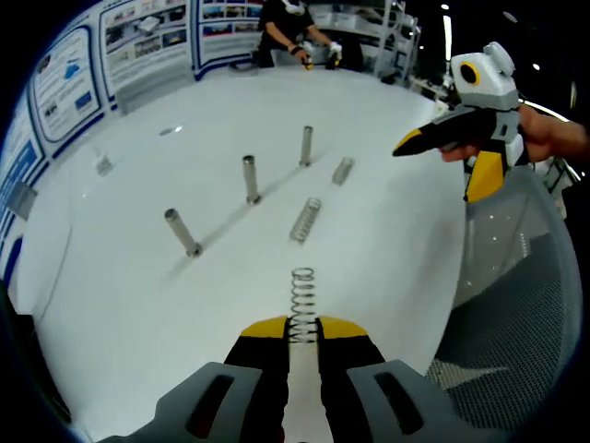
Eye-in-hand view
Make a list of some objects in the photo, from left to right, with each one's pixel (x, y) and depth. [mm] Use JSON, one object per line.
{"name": "metal bolt", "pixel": [172, 217], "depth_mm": 128}
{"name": "metal bolt", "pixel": [253, 198], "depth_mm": 212}
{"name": "metal bolt", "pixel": [305, 157], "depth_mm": 255}

